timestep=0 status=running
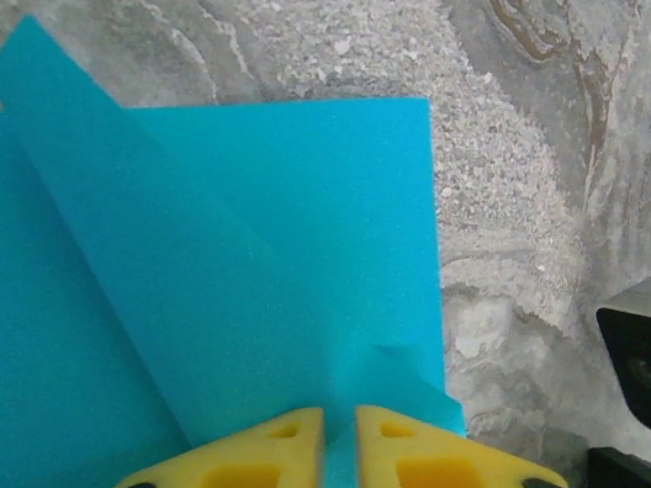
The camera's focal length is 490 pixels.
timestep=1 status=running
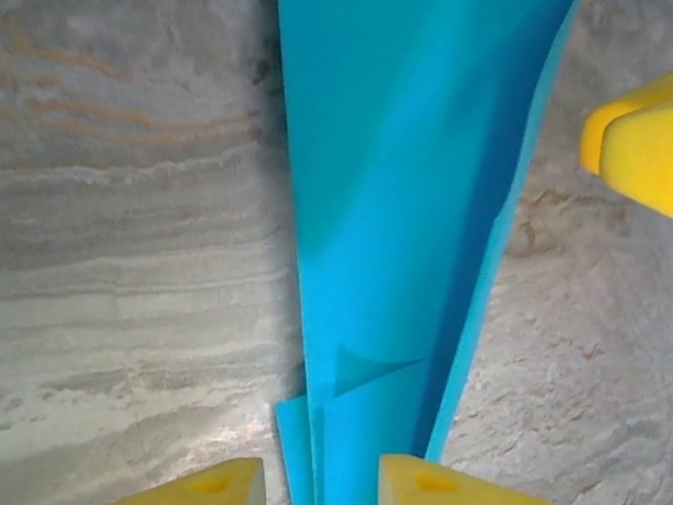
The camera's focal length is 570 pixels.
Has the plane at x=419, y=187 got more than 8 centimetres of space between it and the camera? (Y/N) Y
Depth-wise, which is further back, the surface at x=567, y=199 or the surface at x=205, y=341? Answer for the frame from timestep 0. surface at x=567, y=199
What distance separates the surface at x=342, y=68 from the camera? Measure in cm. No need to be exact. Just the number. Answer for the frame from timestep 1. 12
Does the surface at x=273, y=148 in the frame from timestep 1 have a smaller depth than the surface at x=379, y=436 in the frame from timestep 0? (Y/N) N
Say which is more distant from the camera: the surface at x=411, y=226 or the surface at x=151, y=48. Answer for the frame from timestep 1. surface at x=411, y=226
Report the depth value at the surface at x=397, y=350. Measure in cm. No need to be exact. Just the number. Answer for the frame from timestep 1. 13
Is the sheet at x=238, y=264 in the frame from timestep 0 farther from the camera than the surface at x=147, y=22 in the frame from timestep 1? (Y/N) N
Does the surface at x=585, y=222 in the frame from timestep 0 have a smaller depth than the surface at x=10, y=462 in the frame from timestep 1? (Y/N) N
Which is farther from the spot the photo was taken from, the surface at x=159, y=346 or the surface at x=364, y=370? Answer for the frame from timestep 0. surface at x=364, y=370
